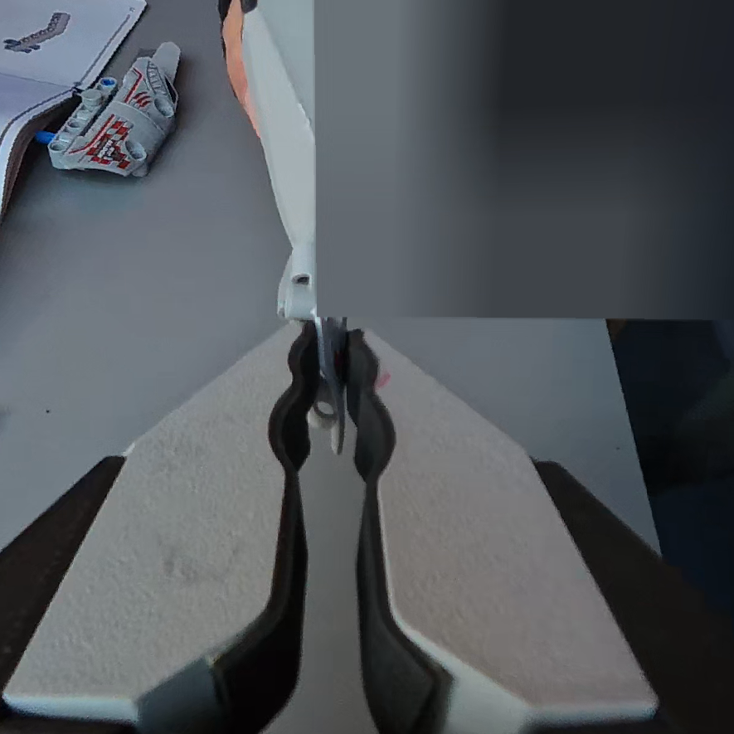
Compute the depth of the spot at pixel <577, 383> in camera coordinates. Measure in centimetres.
24.6 centimetres.
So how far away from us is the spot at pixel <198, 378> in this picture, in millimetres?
214 millimetres.
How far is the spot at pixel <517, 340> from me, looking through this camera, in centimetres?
25.5 centimetres.
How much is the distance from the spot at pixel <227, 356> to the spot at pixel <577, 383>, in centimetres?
12.5 centimetres.
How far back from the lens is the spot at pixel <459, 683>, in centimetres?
6.5 centimetres.
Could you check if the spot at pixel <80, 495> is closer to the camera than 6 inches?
Yes.
